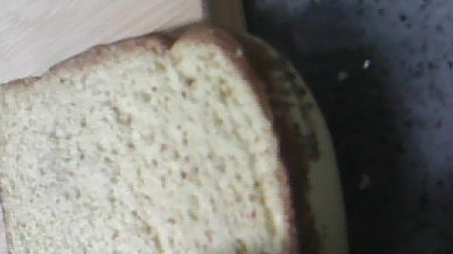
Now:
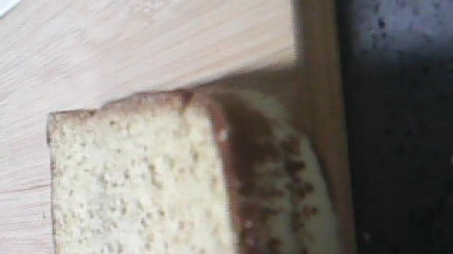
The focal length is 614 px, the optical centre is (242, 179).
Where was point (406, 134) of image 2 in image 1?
[301, 62]
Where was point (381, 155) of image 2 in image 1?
hidden
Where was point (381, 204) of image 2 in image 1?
hidden
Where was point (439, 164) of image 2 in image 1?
[329, 83]
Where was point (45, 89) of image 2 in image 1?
out of view
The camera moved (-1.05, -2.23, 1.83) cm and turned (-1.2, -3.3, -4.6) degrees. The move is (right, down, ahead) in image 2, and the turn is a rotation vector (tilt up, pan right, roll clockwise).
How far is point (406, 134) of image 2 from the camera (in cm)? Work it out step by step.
In image 1: (301, 62)
Lens distortion: small
Corrected for the turn = (301, 62) rotated by (1.2, 3.3, 4.6) degrees = (347, 54)
Disparity in y = 54 - 134 = -80 px
Pixels from centre = 54 - 179 = -125 px
Depth = (focal length × move down - pixels from centre × move ahead) / disparity = (614 × (-2.23) - (-125) × 1.83) / (-80) = (-1369.22 - (-228.75)) / (-80) = -1140.47 / (-80) = 14.3 cm
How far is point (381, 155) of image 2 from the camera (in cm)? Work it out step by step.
In image 1: hidden, so can't triangulate
Depth by eye ≈ 14.8 cm
